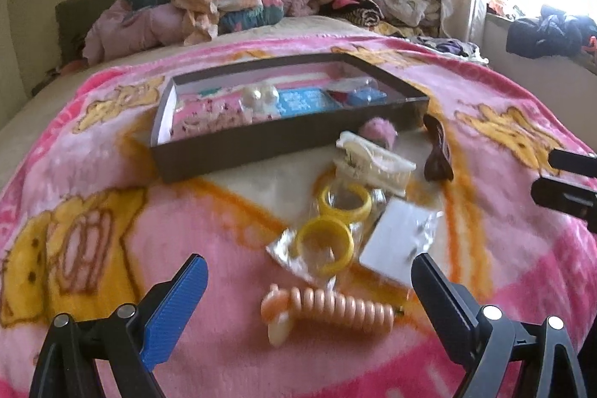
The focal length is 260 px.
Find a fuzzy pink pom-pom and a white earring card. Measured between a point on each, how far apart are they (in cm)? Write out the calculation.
Fuzzy pink pom-pom: pixel (378, 131), depth: about 23.1 cm
White earring card: pixel (397, 244), depth: about 16.1 cm
Difference in the image plane: about 8.8 cm
Depth difference = 23.1 - 16.1 = 7.0 cm
Distance = sqrt(difference in the image plane^2 + depth difference^2) = sqrt(8.8^2 + 7.0^2) = 11.2 cm
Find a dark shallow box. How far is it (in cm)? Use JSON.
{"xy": [266, 146], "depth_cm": 23.1}
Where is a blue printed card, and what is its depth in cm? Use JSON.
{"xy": [302, 101], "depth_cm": 33.0}
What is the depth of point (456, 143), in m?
0.26
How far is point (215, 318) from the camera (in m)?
0.13
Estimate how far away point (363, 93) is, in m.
0.30
